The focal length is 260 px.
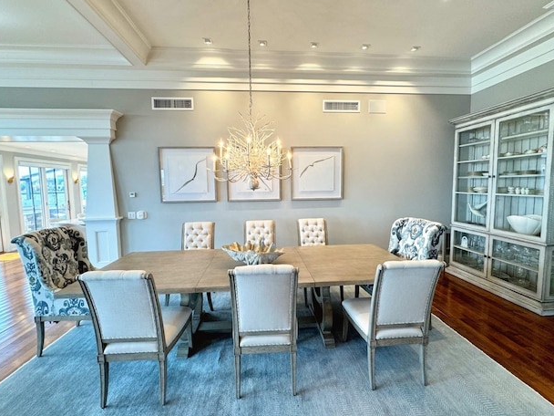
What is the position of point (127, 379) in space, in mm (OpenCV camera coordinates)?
(-1157, 1317, 2063)

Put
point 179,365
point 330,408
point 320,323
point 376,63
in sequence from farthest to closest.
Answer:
point 376,63 → point 320,323 → point 179,365 → point 330,408

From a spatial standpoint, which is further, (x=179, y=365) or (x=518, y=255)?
(x=518, y=255)

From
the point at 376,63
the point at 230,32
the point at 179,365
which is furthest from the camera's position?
the point at 376,63

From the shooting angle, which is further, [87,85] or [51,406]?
[87,85]

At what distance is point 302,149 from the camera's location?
4129 millimetres

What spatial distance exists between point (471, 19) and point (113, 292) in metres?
4.44

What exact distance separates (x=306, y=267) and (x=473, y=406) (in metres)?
1.43

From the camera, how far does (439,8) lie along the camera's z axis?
281cm

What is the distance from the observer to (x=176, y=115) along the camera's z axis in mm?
3963

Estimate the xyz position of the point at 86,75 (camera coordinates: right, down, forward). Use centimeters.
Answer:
(-273, -190, 376)

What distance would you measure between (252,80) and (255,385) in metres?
3.83

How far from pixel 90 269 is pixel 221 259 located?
4.73 feet

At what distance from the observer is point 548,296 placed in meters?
2.92

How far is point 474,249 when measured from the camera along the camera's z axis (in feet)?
12.8

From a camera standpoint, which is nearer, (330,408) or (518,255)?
(330,408)

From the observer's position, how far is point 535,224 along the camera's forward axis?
3045mm

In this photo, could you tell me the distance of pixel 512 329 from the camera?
2.64m

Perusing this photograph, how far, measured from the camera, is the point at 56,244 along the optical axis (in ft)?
8.19

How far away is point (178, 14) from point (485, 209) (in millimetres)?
4691

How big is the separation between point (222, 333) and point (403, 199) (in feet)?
11.3

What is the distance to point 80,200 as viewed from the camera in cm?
931

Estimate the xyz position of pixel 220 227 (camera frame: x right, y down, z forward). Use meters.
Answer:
(-0.90, 0.31, 4.16)
